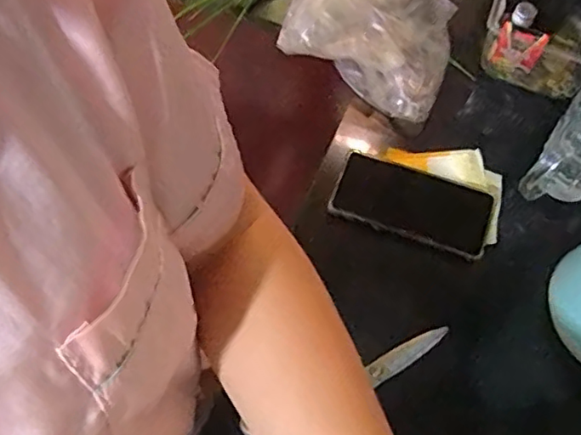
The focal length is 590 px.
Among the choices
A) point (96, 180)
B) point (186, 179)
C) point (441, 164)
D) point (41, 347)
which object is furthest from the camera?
point (441, 164)

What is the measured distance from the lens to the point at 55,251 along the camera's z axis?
0.649ft

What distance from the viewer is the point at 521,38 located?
2.122 ft

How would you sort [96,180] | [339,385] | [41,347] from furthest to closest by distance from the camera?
[339,385] > [96,180] > [41,347]

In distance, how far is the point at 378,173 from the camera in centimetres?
62.4

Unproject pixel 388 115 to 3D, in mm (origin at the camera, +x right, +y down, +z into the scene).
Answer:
(113, -118, 693)

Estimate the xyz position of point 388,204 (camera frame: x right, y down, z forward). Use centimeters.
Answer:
(10.0, -1.4, 61.2)

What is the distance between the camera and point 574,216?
674 mm

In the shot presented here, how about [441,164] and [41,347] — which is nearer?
[41,347]

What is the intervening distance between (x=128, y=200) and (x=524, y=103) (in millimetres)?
604

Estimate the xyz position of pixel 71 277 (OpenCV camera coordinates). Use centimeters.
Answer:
(-7.5, 2.0, 20.1)

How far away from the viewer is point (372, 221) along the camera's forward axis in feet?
1.984

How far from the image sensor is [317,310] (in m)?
0.332

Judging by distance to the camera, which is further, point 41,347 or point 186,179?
point 186,179

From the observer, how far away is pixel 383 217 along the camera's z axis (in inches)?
24.01

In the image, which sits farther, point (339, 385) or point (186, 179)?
point (339, 385)

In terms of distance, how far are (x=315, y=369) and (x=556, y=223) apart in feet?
1.569

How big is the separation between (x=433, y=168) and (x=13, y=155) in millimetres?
510

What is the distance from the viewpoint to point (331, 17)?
70.0cm

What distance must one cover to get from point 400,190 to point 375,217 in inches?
1.62

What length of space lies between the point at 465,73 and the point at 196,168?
523mm

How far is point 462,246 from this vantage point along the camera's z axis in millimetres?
594

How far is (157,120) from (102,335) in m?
0.092
